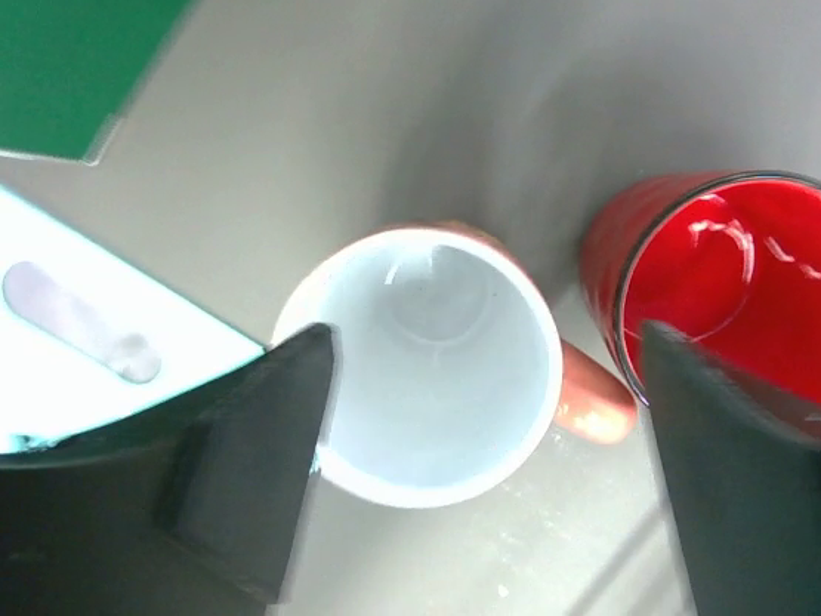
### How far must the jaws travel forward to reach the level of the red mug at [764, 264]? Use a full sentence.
For the fingertips to be even with the red mug at [764, 264], the arm must advance 7.4 cm.

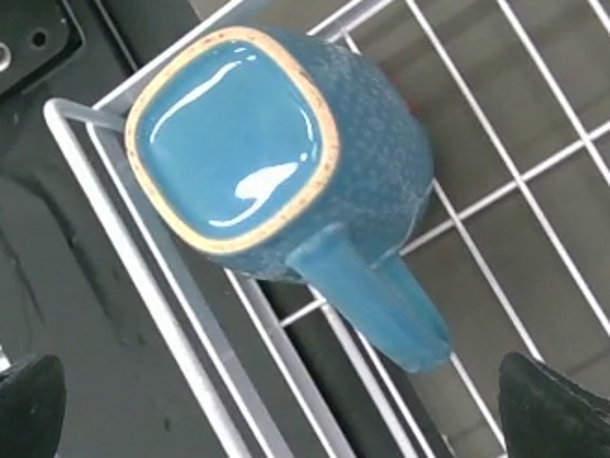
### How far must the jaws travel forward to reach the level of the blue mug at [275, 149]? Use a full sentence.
For the fingertips to be even with the blue mug at [275, 149], the arm must advance 5.2 cm.

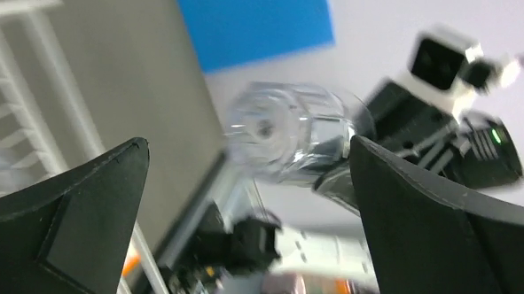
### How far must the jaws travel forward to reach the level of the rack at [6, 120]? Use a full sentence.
For the fingertips to be even with the rack at [6, 120], the arm must advance 12.4 cm.

